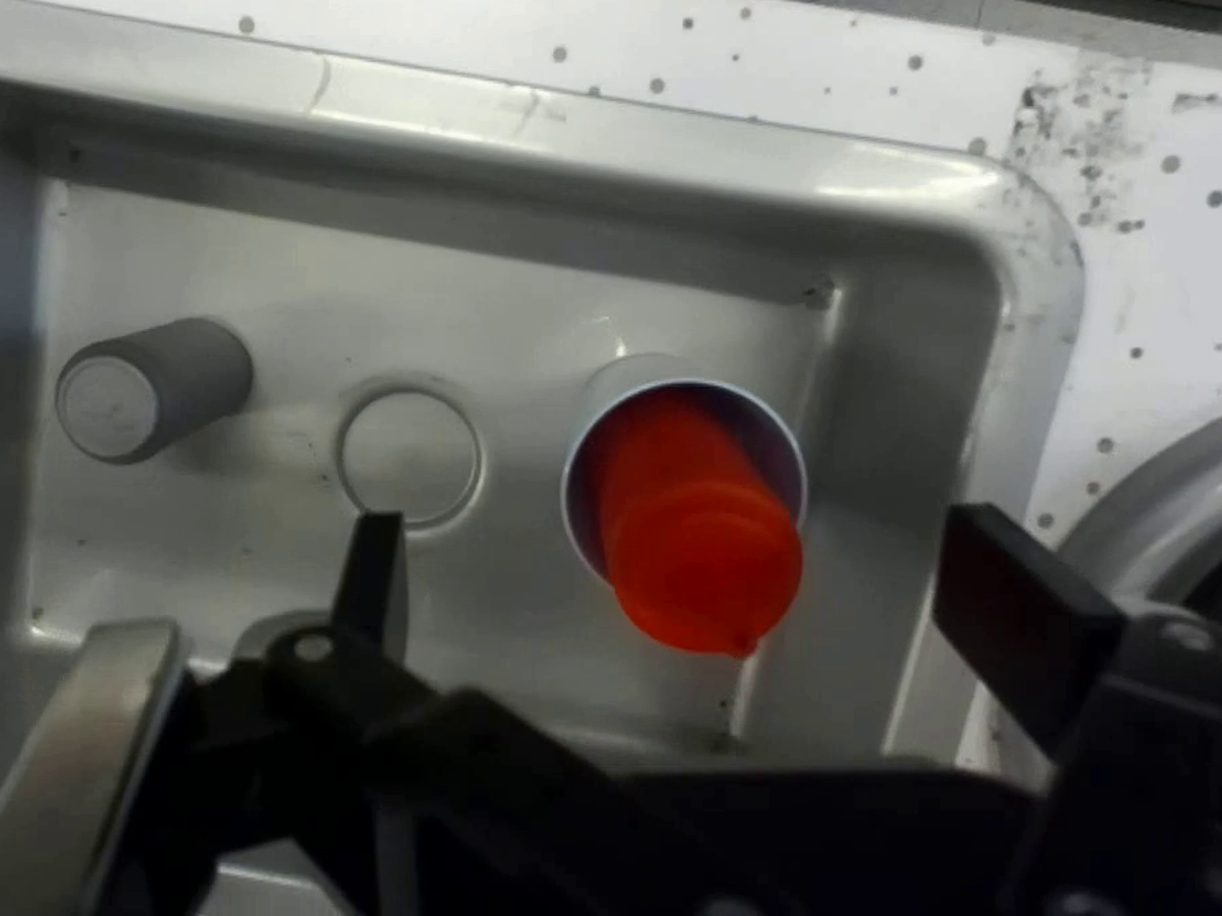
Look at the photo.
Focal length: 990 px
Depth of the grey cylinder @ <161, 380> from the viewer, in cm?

21.7 cm

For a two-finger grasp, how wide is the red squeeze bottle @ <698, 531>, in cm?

3.4 cm

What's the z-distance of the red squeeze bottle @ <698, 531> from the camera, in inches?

6.7 in

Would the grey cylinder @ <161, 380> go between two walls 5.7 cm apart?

yes

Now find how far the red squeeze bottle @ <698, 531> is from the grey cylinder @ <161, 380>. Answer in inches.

4.8 in

